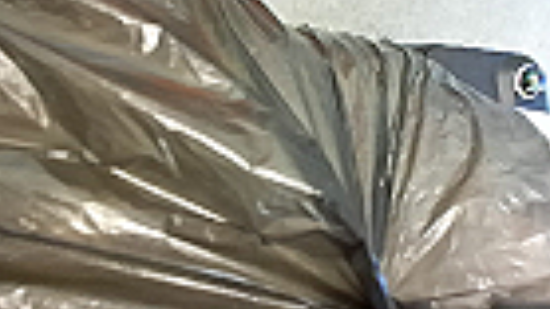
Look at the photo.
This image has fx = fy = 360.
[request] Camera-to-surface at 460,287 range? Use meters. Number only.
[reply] 0.118
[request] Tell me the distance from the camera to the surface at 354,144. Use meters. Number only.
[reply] 0.132
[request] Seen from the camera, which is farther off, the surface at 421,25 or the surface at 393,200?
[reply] surface at 421,25
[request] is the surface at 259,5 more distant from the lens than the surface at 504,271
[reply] yes
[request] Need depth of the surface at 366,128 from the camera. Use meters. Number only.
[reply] 0.135
